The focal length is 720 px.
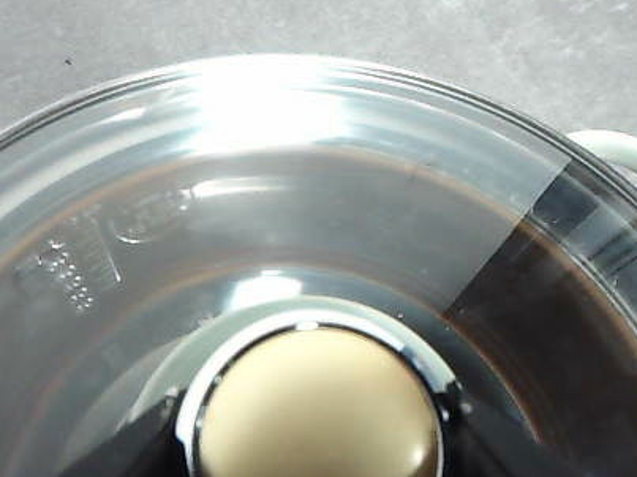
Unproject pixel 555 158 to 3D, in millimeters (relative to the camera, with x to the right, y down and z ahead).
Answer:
(67, -22, 204)

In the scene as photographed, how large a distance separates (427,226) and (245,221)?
0.05 metres

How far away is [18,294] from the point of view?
0.19m

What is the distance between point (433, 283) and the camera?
0.20 m

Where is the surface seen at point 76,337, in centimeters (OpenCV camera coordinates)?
(-6.6, 2.7, 19.5)

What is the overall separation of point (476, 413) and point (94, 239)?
117 mm

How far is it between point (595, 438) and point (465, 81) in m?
0.24

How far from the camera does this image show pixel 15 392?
19.0 centimetres

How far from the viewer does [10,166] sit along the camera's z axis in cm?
18.6

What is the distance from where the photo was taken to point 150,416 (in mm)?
116

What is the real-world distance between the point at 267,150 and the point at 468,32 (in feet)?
0.81

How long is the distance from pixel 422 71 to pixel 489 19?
55 mm

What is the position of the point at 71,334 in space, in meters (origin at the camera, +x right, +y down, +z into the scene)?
(-0.067, 0.026, 0.194)

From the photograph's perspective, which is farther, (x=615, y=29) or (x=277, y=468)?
(x=615, y=29)

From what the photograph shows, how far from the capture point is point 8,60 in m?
0.38

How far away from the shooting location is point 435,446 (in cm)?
11.6

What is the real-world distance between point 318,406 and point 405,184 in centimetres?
9.8

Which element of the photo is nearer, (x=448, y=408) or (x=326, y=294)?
(x=448, y=408)

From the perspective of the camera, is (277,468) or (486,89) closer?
(277,468)

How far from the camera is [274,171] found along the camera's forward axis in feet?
0.65

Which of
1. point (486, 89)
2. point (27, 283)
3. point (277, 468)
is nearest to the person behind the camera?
point (277, 468)

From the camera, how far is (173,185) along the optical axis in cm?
19.4

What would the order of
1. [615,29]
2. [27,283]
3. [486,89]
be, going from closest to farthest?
[27,283] → [486,89] → [615,29]
